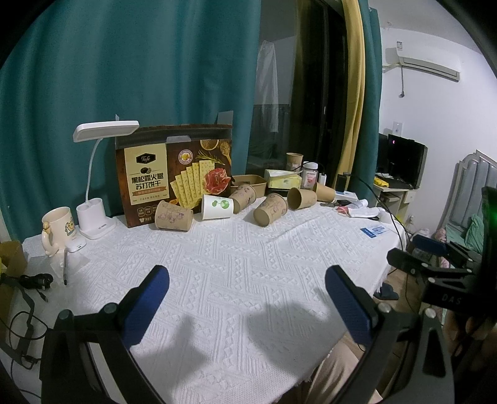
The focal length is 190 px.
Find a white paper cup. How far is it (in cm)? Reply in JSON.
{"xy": [214, 206], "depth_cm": 50.6}
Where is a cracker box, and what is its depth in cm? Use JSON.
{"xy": [173, 164], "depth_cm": 46.8}
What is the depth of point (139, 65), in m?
0.36
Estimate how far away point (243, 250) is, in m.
0.42
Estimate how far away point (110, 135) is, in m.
0.30
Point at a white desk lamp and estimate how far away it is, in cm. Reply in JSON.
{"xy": [95, 225], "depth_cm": 40.7}
